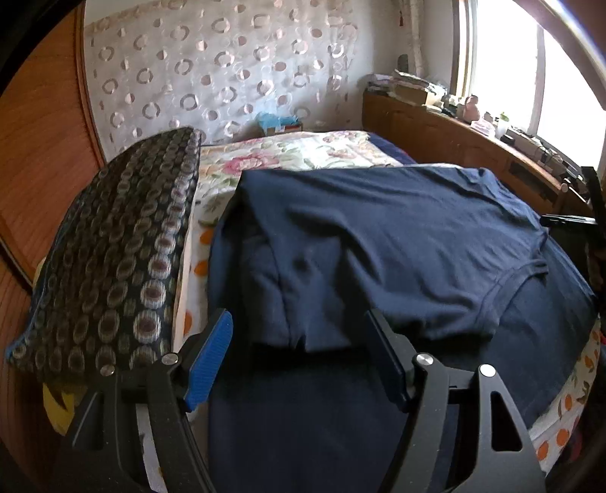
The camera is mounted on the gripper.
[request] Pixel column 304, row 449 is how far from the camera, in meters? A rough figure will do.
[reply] Roughly 0.09 m.
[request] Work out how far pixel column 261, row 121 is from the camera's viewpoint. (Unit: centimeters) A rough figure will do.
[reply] Close to 161 cm.
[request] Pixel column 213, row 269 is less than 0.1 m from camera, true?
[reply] no
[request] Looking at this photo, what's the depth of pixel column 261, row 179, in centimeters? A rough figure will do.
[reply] Close to 27 cm.
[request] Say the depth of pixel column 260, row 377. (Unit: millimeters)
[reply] Roughly 123 mm from the viewpoint.
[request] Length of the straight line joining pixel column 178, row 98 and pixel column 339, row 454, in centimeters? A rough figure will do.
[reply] About 196 cm.
